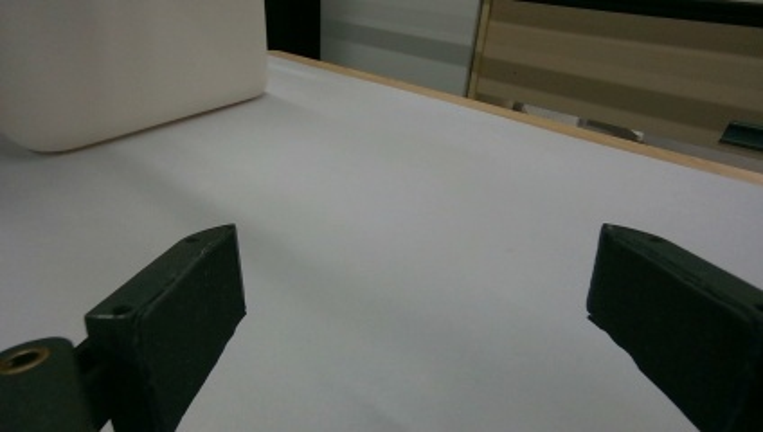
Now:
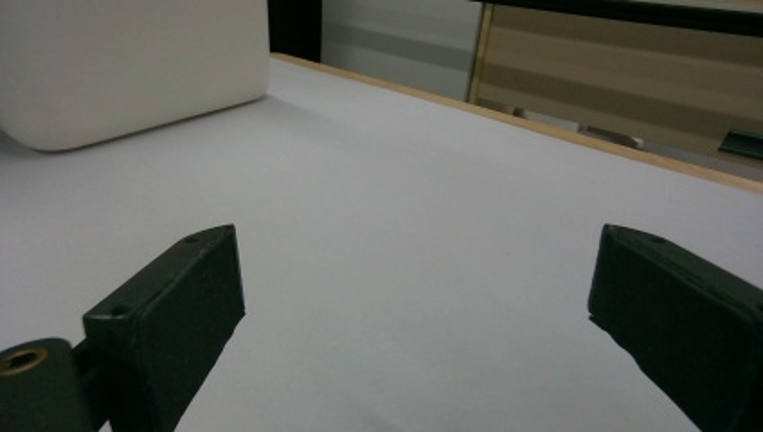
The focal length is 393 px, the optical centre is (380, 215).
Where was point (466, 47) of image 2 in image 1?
[465, 42]
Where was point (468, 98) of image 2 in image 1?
[467, 93]
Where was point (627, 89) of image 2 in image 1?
[627, 82]
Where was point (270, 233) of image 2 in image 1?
[270, 231]
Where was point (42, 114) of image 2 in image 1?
[39, 115]
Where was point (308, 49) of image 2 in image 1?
[308, 47]
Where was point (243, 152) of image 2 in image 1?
[242, 150]
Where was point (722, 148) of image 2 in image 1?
[723, 140]
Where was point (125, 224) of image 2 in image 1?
[124, 224]
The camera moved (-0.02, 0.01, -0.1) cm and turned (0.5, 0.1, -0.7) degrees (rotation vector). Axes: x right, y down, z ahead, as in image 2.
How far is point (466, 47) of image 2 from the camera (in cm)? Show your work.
Same point in image 1: (465, 42)
Lens distortion: small
Corrected for the turn = (465, 42) rotated by (-0.5, -0.1, 0.7) degrees = (466, 47)
Disparity in x = 466 - 466 = 0 px, too small to triangulate
Depth ~ 142.4 cm
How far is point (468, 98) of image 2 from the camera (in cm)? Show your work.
Same point in image 1: (467, 93)
Lens distortion: small
Corrected for the turn = (467, 93) rotated by (-0.5, -0.1, 0.7) degrees = (468, 98)
Disparity in x = 468 - 468 = 0 px, too small to triangulate
Depth ~ 152.3 cm
